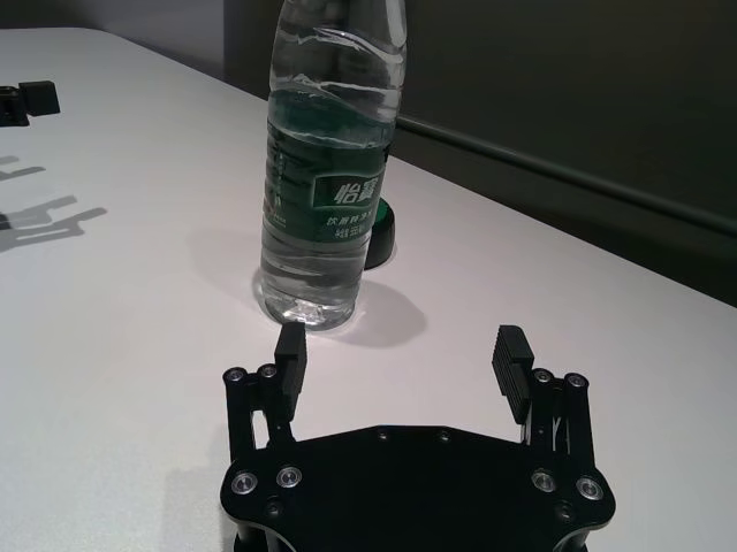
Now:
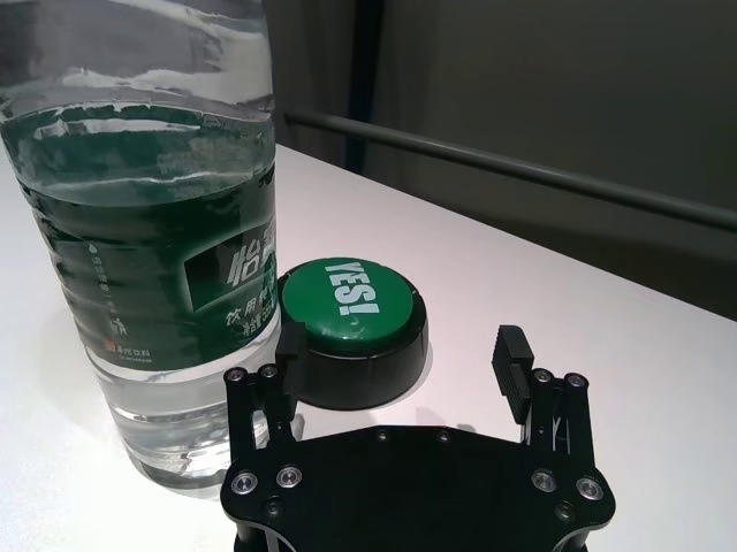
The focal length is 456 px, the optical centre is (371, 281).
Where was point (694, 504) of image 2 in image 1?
[531, 328]
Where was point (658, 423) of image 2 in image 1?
[522, 293]
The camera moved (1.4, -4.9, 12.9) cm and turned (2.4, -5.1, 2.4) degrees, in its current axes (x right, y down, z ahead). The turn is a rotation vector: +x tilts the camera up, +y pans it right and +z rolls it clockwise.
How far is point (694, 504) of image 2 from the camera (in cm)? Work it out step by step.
Same point in image 1: (531, 328)
Lens distortion: small
Corrected for the turn = (531, 328) rotated by (-2.4, 5.1, -2.4) degrees = (581, 342)
Shift in y = 342 - 504 = -162 px
Pixels from centre = 342 - 281 = 61 px
Depth = (focal length · move down - pixels from centre · move ahead) / shift = (456 · (-4.9) - 61 · 12.9) / (-162) = (-2234.4 - 786.9) / (-162) = -3021.3 / (-162) = 18.7 cm
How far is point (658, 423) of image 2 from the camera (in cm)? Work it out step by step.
Same point in image 1: (522, 293)
Lens distortion: small
Corrected for the turn = (522, 293) rotated by (-2.4, 5.1, -2.4) degrees = (570, 305)
Shift in y = 305 - 423 = -118 px
Pixels from centre = 305 - 281 = 24 px
Depth = (focal length · move down - pixels from centre · move ahead) / shift = (456 · (-4.9) - 24 · 12.9) / (-118) = (-2234.4 - 309.6) / (-118) = -2544 / (-118) = 21.6 cm
